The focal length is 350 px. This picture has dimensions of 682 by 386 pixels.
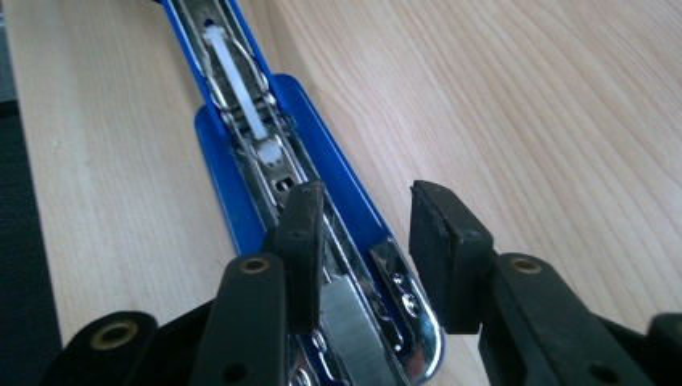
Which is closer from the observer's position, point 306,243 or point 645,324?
point 306,243

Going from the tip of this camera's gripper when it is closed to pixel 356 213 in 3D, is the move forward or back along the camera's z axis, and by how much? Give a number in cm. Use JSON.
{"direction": "forward", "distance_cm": 1.8}

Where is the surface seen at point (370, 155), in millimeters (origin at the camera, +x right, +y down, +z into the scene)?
(13, -16, 150)

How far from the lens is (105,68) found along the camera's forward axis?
164 millimetres

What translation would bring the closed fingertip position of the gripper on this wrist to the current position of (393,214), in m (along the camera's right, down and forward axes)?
(0.013, 0.002, 0.030)

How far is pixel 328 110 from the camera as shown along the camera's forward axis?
0.157 meters

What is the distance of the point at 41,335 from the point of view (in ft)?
0.604

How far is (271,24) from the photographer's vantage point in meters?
0.170

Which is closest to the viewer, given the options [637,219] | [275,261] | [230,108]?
[275,261]

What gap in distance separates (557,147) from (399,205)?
0.075 metres

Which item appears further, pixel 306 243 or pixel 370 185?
pixel 370 185

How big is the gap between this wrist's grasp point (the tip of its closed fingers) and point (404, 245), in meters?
0.035

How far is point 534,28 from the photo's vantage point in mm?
169

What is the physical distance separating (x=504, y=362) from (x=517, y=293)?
0.013 meters

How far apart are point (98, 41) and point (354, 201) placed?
0.149m

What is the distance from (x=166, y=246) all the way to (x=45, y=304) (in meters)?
0.104

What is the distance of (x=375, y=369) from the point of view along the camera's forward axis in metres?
0.101

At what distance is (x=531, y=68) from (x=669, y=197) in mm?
79

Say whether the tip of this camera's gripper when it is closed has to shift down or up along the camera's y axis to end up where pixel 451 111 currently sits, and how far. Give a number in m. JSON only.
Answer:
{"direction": "up", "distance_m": 0.043}

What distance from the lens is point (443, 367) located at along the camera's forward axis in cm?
12.7

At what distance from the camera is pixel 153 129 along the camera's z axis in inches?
6.06

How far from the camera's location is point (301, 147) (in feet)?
0.405

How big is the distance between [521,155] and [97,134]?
0.612ft

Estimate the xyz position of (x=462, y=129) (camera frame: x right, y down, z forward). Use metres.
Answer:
(0.054, -0.028, 0.154)

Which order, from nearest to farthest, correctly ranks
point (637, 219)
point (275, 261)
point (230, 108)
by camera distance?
point (275, 261) → point (230, 108) → point (637, 219)

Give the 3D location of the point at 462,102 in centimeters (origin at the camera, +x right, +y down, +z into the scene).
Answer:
(5.5, -4.1, 15.8)
